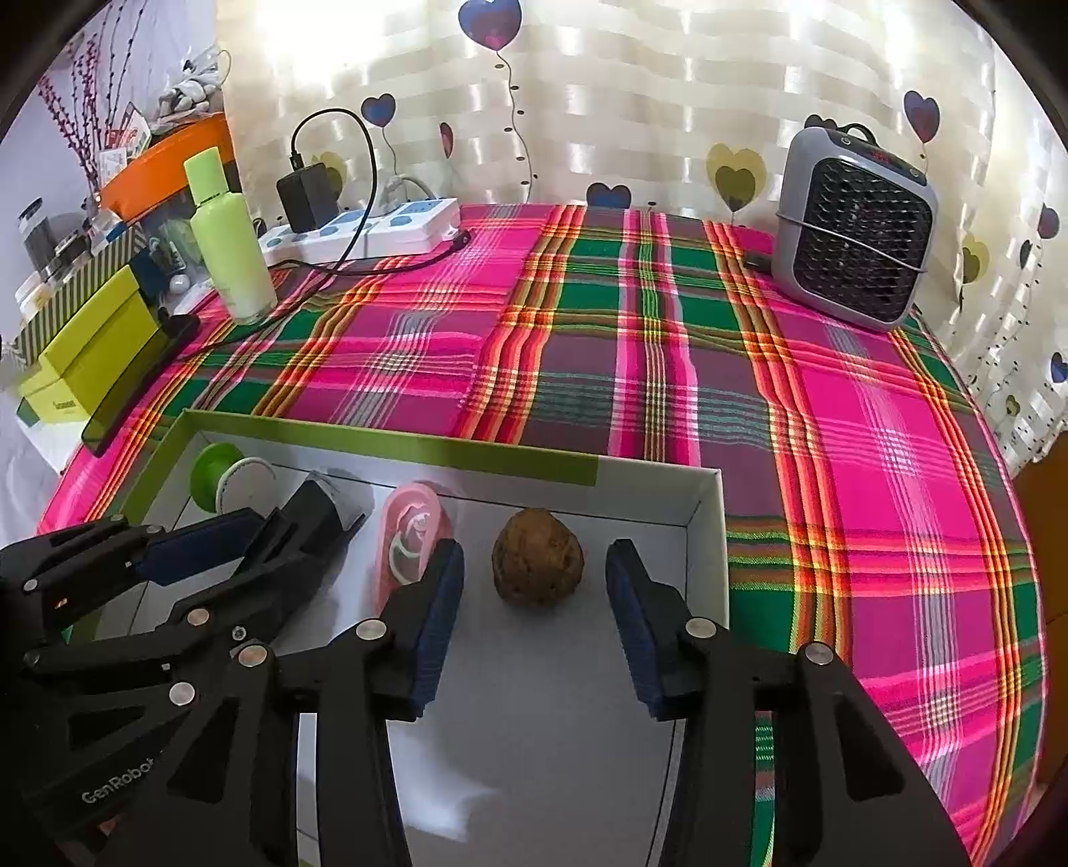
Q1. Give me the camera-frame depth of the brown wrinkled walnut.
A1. Approximately 11.0 centimetres

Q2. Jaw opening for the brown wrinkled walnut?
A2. Approximately 2.6 centimetres

